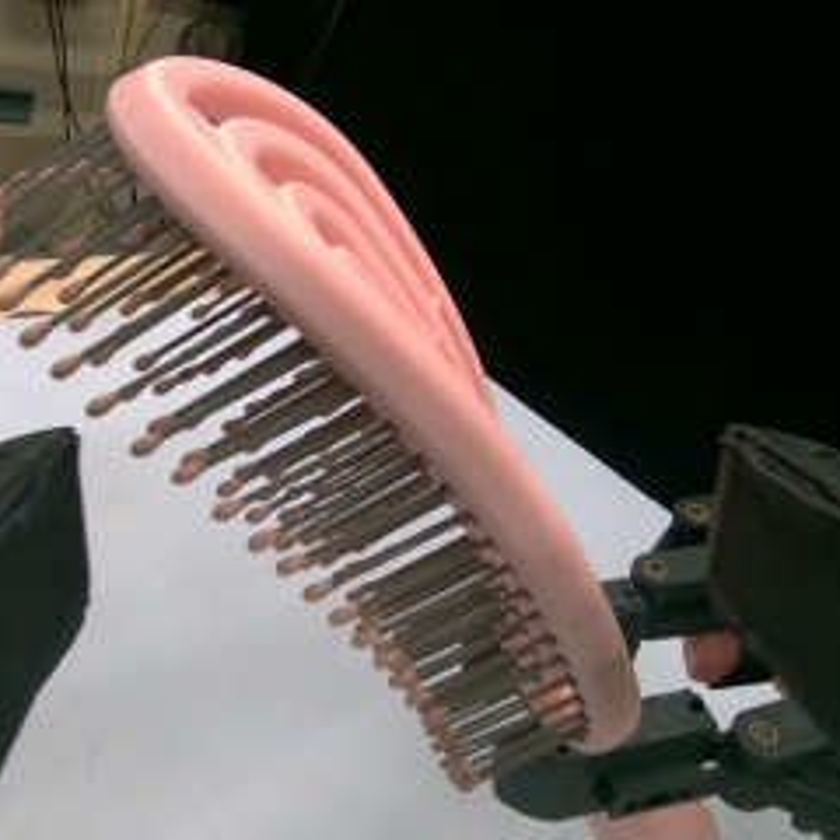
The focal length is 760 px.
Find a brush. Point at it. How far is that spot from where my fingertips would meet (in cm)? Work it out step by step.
Where the fingertips would meet: pixel (384, 470), depth ≈ 11.4 cm
Brush: pixel (208, 225), depth ≈ 6.5 cm
Forward = object depth - fingertip depth = 6.5 - 11.4 = -4.9 cm
Right of the fingertips ≈ -1.9 cm
Down from the fingertips ≈ -2.4 cm
Straight-line distance = √(forward² + right² + down²) = √((-4.9)² + (-1.9)² + (-2.4)²) = 5.8 cm
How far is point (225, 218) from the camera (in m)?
0.065
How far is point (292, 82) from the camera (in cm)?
135.7
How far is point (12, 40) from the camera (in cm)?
132.2
